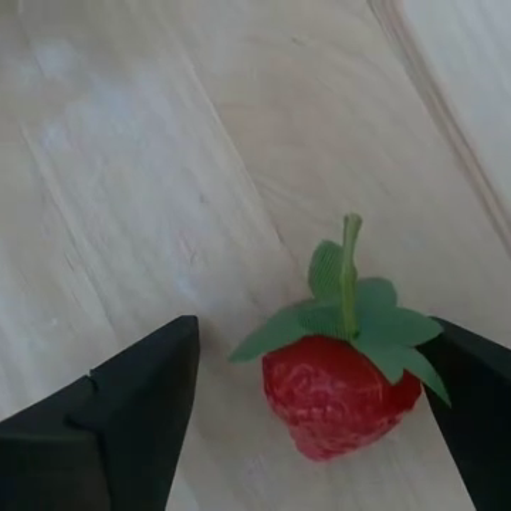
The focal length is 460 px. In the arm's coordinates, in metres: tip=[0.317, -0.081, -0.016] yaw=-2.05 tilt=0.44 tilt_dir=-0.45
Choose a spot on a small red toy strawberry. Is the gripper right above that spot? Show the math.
Small red toy strawberry: at (347, 366)
Where the gripper would land: (313, 339)
Error right in the image: about 0.004 m
Error up in the image: about -0.004 m
Image right, in the arm's axes = (cos(yaw), sin(yaw)) = (cos(-2.05), sin(-2.05)) = (-0.461, -0.887)
Image up, in the arm's axes = (-sin(yaw), cos(yaw)) = (0.887, -0.461)
Move = error right * image right + error up * image up = 0.004 * (-0.461, -0.887) + (-0.004) * (0.887, -0.461) = (-0.005, -0.002) m
New position = tip + move = (0.317, -0.081) + (-0.005, -0.002) = (0.312, -0.083) m
Length of the move = sqrt((-0.005)^2 + (-0.002)^2) = 0.005 m
Lined up (within 0.02 m)? 0.005 < 0.02, so yes
